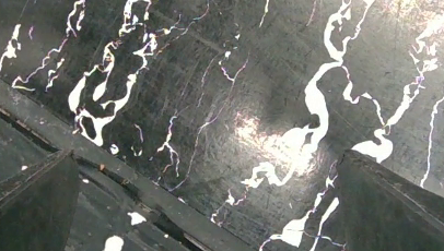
Is point (x=220, y=238) less than 0.2 m away from where the picture was taken? Answer in JSON.
Answer: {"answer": false}
What distance is point (x=330, y=154) from the camera at, in meters? Answer in JSON.
Answer: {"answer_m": 0.301}
What's the depth of point (x=17, y=30) in this frame, in meters? Answer in JSON.
Answer: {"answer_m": 0.344}
please estimate depth for point (x=126, y=138)
[meters] Answer in JSON.
Answer: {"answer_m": 0.334}
Guess how far point (x=292, y=138) is from the lens. [meters] Answer in JSON.
Answer: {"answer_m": 0.305}
what's the real distance point (x=292, y=138) to point (x=126, y=138)
[meters] Answer in JSON.
Answer: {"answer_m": 0.116}
Estimate depth: point (x=92, y=27). [meters] Answer in JSON.
Answer: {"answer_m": 0.328}
